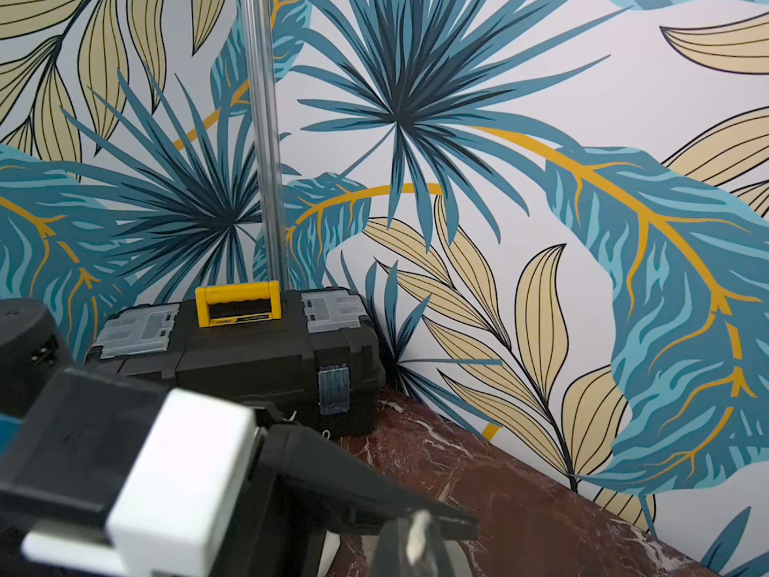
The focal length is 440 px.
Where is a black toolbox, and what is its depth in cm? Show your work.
Location: (298, 359)
Edges: (139, 306), (384, 376)
Size in pixels = sqrt((384 - 139)**2 + (376 - 306)**2) = 255 px
Real size ~ 40.8 cm
Distance = focal length * real size / size in pixels = 440 * 40.8 / 255 = 70.4 cm
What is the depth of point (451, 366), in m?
0.762
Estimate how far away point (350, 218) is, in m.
0.808
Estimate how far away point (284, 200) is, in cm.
90.5
